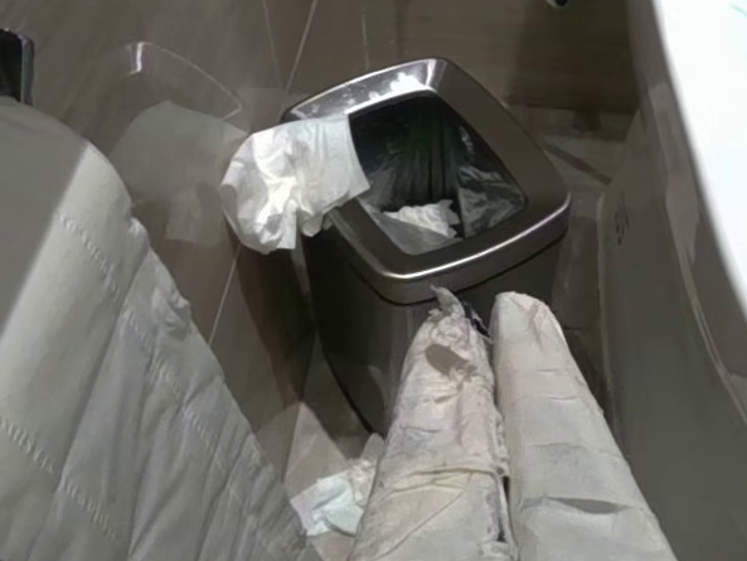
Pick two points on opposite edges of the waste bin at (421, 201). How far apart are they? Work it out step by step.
Actual size ≈ 22.1 cm
Endpoints: (311, 291), (518, 124)
Size in the image = √((518 − 311)² + (291 − 124)²) = 266 px
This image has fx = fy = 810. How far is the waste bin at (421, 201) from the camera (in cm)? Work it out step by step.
Depth = focal length × actual size / size in the image = 810 × 22.1 / 266 = 67.3 cm
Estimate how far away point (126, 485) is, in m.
0.242
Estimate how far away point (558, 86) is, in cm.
106.7
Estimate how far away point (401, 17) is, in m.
1.022
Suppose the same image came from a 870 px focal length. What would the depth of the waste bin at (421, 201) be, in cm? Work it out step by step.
Depth = focal length × actual size / size in the image = 870 × 22.1 / 266 = 72.3 cm
